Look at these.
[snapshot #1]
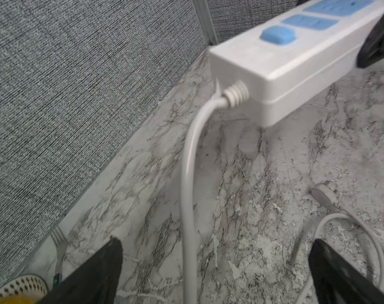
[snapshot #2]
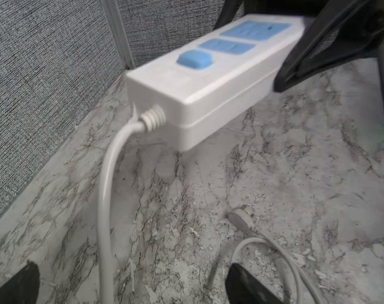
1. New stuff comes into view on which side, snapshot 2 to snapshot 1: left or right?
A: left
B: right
A
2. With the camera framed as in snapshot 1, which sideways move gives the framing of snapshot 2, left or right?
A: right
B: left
A
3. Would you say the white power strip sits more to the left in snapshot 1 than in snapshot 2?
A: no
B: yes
A
